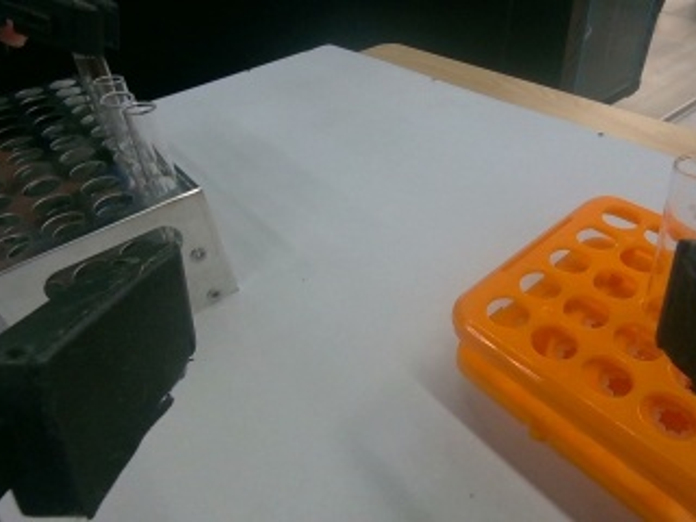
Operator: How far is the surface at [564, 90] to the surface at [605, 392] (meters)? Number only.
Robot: 1.52
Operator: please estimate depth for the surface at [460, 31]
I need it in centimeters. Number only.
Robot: 128
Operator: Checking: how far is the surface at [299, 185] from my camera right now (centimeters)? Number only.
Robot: 38
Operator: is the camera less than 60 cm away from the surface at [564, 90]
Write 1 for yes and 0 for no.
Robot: 0
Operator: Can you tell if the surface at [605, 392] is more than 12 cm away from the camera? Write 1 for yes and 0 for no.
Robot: 1
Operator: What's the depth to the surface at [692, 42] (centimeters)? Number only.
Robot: 235
